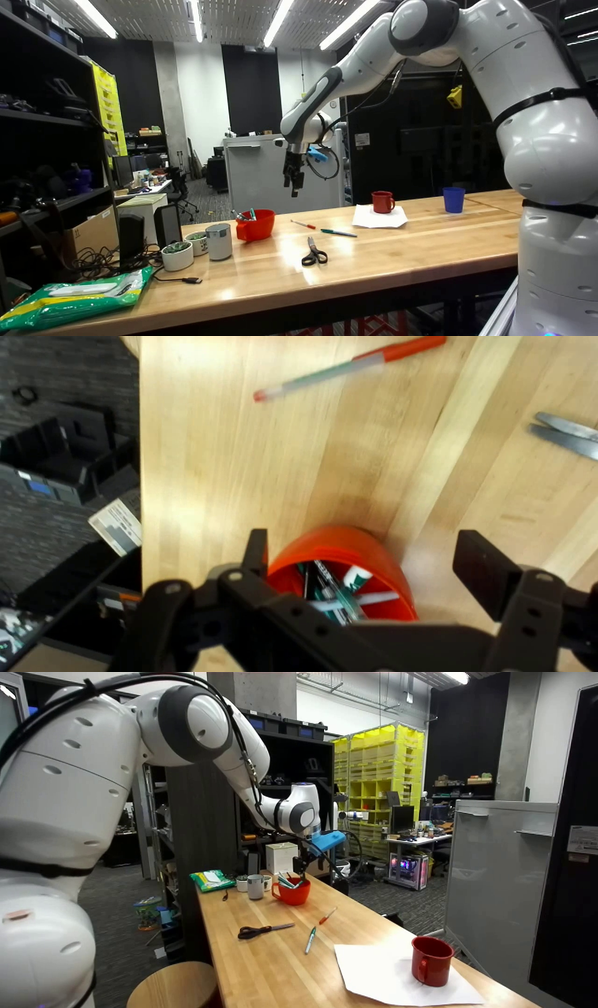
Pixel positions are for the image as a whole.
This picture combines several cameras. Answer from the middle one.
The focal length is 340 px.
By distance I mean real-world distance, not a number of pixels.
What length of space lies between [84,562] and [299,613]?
198.9 cm

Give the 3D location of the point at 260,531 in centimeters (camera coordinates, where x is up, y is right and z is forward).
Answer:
(-1.2, -1.7, 14.9)

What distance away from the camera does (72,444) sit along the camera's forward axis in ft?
4.797

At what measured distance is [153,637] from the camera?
8.6 cm

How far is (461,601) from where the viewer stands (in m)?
0.339

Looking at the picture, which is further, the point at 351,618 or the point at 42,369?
the point at 42,369

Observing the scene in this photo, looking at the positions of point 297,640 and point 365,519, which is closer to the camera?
point 297,640

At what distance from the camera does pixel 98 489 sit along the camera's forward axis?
1360mm

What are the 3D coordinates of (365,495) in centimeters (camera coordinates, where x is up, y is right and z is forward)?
(0.9, 6.0, 31.5)

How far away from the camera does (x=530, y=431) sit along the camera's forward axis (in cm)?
25.5

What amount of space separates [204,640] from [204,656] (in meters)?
0.441

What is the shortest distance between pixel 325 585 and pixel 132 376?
128.0cm

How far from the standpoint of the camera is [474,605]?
337mm

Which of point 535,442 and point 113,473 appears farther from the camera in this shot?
point 113,473

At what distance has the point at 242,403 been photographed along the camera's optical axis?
1.008ft

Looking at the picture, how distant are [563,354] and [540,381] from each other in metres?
0.019

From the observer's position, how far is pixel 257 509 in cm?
35.5
